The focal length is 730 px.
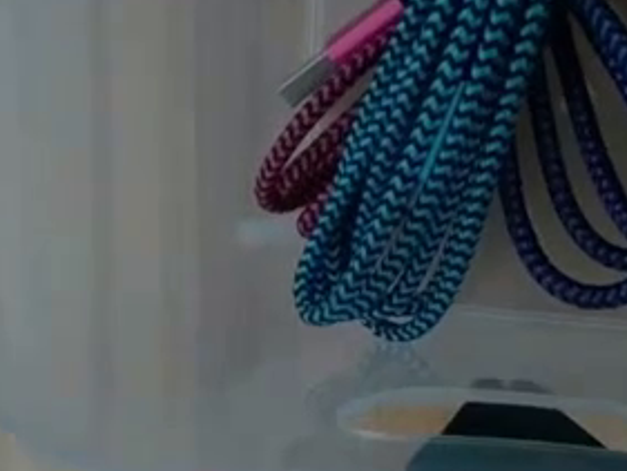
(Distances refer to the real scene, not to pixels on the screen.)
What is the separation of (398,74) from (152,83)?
0.076m

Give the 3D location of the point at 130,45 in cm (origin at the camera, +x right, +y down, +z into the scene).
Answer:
(-3.8, -4.0, 16.8)

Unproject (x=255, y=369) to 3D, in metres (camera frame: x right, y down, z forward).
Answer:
(-0.012, 0.029, 0.159)

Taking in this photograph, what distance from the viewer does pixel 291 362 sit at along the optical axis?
15.5 centimetres

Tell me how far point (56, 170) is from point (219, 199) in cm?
4.0

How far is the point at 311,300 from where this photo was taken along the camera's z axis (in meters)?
0.121

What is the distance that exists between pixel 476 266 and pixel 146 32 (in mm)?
87

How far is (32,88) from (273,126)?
0.059 meters

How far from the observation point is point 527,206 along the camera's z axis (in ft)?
0.424

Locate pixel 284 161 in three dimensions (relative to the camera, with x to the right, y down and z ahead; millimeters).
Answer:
(-4, -12, 129)

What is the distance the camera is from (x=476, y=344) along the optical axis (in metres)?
0.140

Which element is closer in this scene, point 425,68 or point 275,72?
point 425,68

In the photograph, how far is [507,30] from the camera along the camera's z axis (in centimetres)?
10.0

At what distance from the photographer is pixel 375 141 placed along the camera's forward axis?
110mm

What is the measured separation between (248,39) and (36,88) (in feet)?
0.171

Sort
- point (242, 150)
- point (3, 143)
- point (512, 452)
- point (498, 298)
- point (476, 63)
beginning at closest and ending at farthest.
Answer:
point (512, 452) < point (476, 63) < point (498, 298) < point (242, 150) < point (3, 143)

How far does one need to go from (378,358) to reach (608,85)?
69mm

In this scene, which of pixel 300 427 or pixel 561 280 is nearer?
pixel 561 280

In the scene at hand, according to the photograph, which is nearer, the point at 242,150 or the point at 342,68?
the point at 342,68

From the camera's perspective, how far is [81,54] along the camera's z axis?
6.81 inches

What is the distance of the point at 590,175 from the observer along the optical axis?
112 mm

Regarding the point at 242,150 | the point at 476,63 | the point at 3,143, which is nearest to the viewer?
the point at 476,63

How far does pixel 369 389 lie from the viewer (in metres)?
0.149
